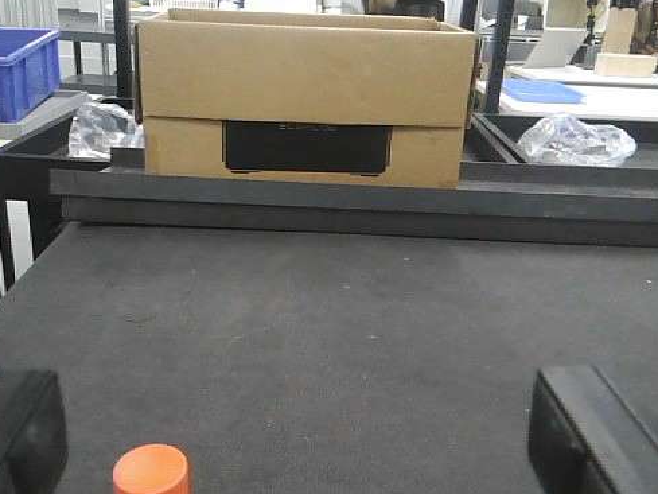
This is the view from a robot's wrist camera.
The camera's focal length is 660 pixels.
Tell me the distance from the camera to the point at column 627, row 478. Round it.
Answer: ~8 cm.
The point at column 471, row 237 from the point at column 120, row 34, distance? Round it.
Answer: ~105 cm.
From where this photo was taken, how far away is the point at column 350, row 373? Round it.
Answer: ~65 cm.
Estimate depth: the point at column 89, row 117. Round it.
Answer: ~138 cm.
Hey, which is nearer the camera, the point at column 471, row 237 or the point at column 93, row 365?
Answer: The point at column 93, row 365.
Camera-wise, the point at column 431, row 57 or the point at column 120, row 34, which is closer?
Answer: The point at column 431, row 57.
